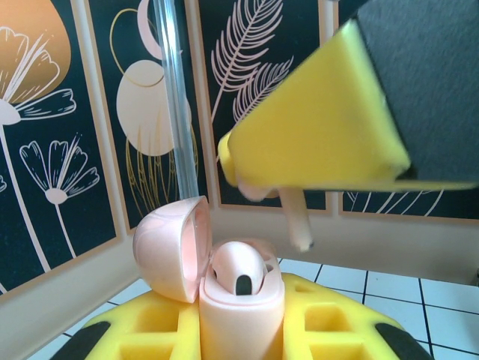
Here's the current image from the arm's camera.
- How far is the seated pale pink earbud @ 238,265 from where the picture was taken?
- 2.7 in
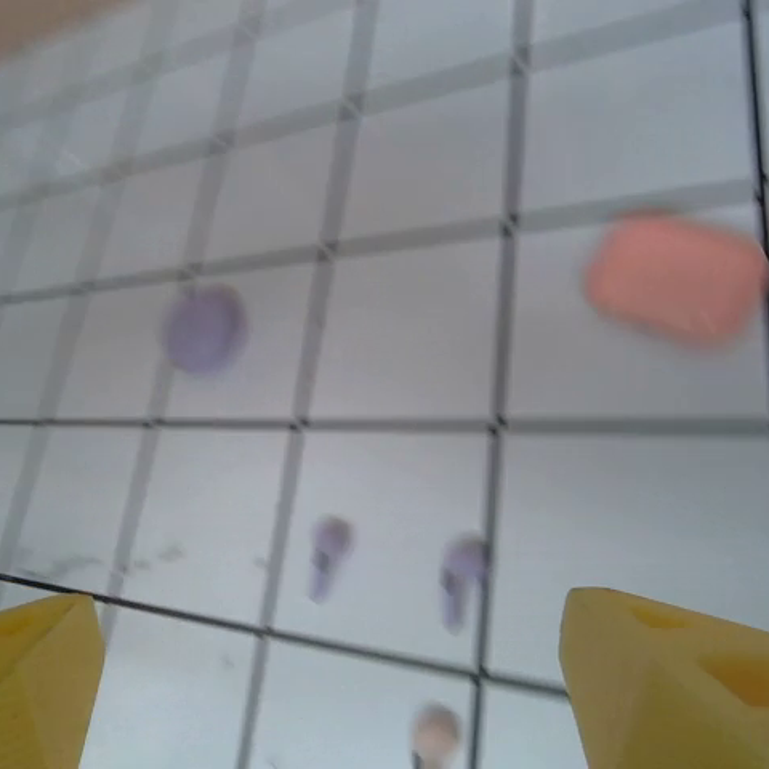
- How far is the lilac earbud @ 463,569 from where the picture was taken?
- 10.1 in
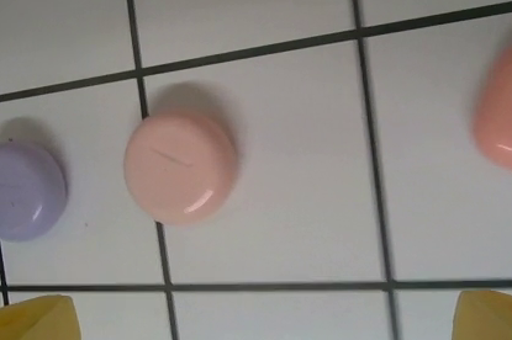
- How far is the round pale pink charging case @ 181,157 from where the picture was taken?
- 7.7 in
